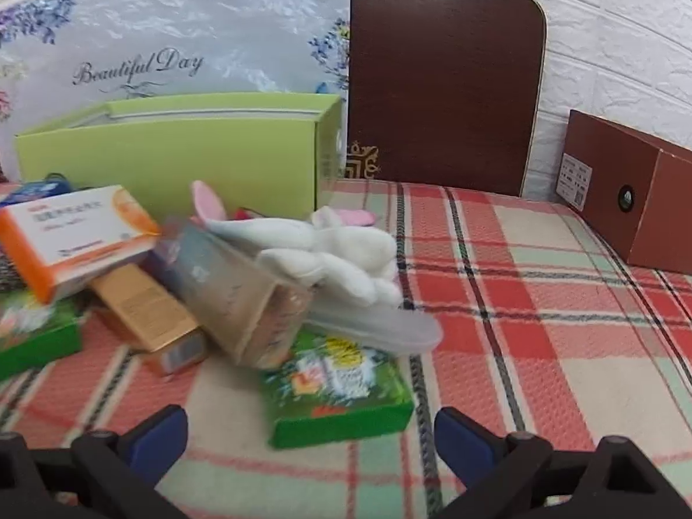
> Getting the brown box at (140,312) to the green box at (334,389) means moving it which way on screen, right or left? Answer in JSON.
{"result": "right"}
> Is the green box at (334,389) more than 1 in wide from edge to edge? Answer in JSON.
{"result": true}
